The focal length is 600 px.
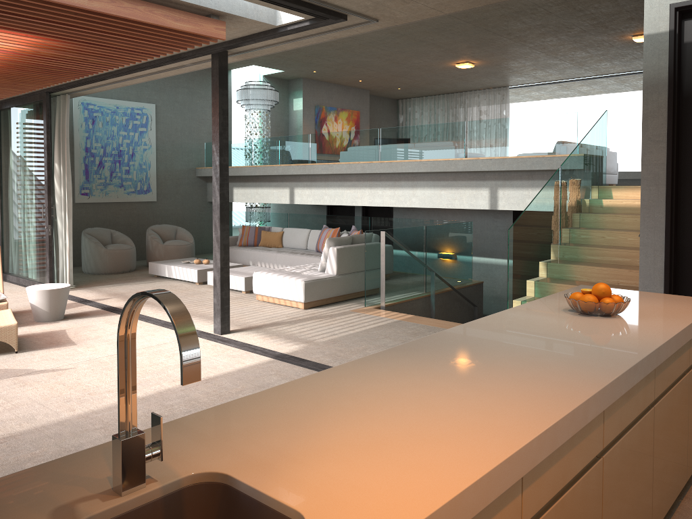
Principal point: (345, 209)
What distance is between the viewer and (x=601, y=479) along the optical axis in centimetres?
199

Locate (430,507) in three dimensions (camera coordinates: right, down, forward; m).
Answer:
(0.17, 0.60, 1.21)

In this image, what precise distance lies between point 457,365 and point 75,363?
14.0 feet

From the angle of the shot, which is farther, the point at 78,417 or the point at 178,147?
the point at 178,147

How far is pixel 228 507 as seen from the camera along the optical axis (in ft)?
4.40

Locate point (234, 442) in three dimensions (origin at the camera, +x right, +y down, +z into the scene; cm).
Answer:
(-28, 59, 151)

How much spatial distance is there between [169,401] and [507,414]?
3282 millimetres

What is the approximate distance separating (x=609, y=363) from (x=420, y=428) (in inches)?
38.1

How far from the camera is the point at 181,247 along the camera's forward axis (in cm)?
1140

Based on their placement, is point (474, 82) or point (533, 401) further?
point (474, 82)

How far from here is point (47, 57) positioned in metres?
5.59

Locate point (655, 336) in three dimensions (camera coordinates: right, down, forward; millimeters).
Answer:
(1333, 550, 2575)

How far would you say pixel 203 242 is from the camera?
1363 centimetres

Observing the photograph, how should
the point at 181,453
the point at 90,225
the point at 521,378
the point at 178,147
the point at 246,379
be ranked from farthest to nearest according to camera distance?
the point at 178,147
the point at 90,225
the point at 246,379
the point at 521,378
the point at 181,453

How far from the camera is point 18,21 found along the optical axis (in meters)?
4.37

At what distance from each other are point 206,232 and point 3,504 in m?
12.7

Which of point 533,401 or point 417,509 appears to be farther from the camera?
point 533,401

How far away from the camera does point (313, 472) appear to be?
1356mm

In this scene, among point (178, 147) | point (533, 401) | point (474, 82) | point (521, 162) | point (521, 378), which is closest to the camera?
point (533, 401)

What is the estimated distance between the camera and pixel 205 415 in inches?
66.4

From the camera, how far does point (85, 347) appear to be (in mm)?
5836

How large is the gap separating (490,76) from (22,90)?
10.9 meters

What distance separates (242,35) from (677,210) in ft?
13.3
